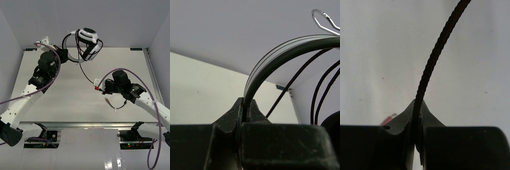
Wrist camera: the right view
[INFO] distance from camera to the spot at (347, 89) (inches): 11
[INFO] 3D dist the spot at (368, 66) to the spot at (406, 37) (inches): 4
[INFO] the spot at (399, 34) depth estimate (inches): 12
